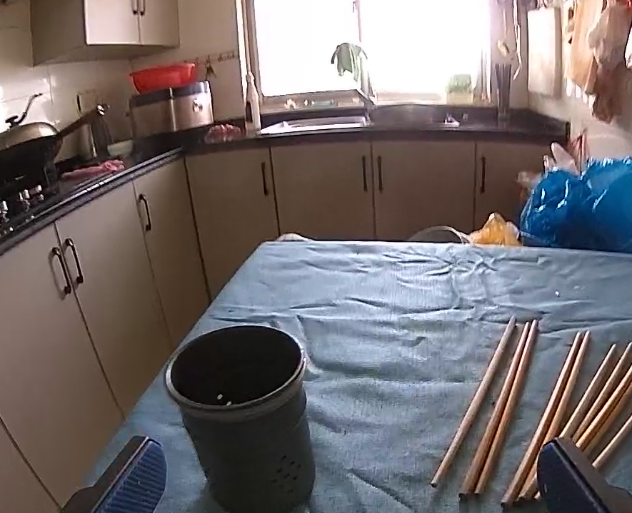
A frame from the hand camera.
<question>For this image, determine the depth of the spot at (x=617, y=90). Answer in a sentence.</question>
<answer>The distance between the lens and the spot at (x=617, y=90) is 34.8 in.</answer>
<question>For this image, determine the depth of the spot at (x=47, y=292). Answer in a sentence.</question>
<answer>The distance between the lens and the spot at (x=47, y=292) is 37.1 in.</answer>
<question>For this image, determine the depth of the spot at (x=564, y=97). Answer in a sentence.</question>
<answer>The distance between the lens and the spot at (x=564, y=97) is 52.6 in.</answer>
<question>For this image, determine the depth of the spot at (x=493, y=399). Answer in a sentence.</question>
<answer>The distance between the lens and the spot at (x=493, y=399) is 12.9 in.</answer>
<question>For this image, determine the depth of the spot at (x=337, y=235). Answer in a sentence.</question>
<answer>The distance between the lens and the spot at (x=337, y=235) is 65.8 in.</answer>
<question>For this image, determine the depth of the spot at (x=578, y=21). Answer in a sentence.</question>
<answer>The distance between the lens and the spot at (x=578, y=21) is 38.4 in.</answer>
